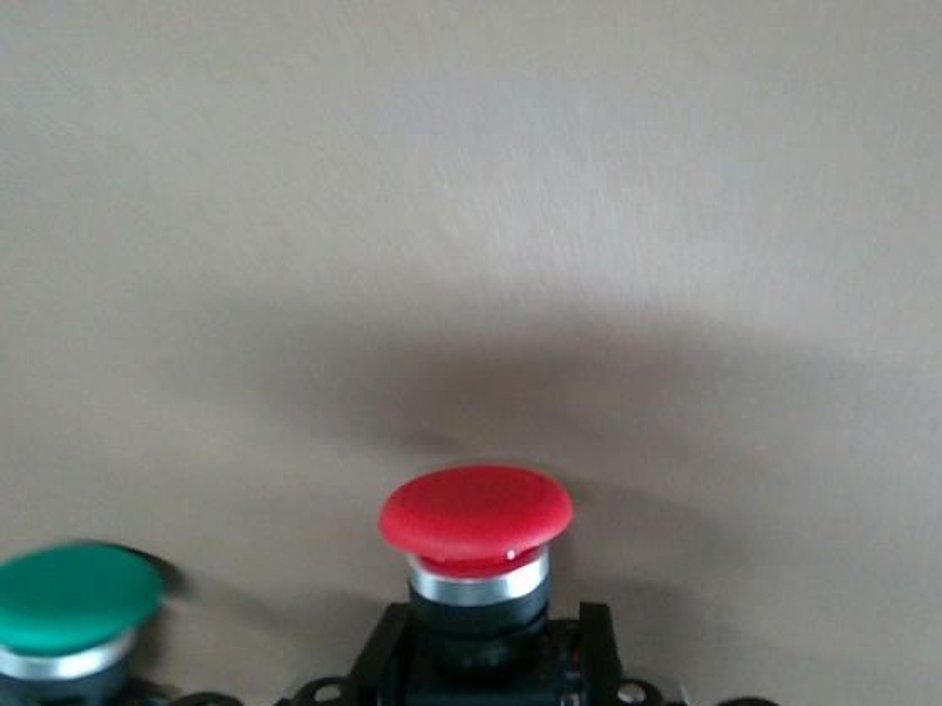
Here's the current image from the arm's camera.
1. From which side of the photo should a sideways-moving cover start so that the red button seen at (474, 521) stays visible longer than the green-capped button seen at (69, 597), right or left?
left
2. Suppose this picture is shown in an ordinary, unmirrored preview. Does the green-capped button seen at (69, 597) appear on the left or right side of the red button seen at (474, 521)?
left
